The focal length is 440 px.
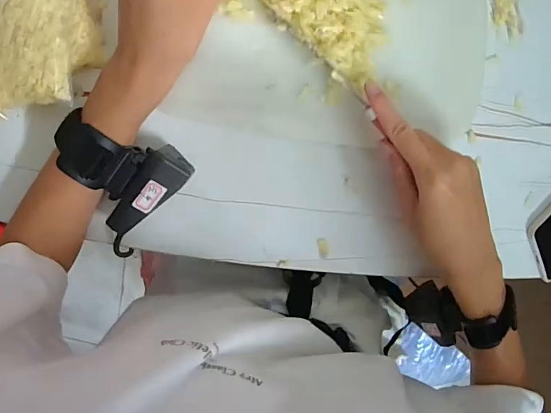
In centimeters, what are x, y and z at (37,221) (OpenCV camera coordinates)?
(-16.7, 1.5, 27.8)

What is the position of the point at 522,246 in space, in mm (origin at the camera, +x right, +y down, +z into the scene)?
(252, 49, 392)

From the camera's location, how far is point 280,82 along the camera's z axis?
1.038ft

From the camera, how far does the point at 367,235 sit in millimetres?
361

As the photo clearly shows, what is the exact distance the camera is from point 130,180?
0.941 ft

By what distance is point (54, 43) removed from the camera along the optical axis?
253mm

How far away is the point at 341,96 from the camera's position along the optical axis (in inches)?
12.79

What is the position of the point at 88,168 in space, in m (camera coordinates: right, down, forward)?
(-0.119, -0.023, 0.262)

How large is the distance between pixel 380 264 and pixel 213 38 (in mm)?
231

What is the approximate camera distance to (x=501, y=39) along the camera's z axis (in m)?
0.34

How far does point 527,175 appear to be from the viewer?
1.235 feet

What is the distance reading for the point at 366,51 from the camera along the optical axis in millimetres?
318

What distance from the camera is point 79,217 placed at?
294 mm
